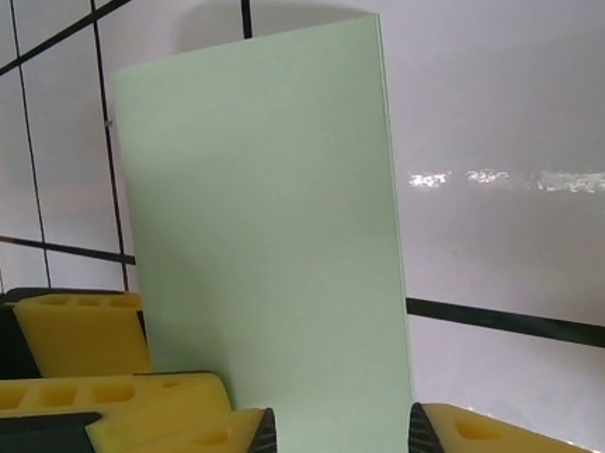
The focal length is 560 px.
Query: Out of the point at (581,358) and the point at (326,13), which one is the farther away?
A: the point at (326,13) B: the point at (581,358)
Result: A
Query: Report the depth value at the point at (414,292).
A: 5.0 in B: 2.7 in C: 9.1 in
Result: A
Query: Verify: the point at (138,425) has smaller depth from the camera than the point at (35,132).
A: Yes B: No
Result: A
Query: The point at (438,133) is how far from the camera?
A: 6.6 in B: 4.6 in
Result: B
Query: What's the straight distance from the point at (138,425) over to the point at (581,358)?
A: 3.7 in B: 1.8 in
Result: A
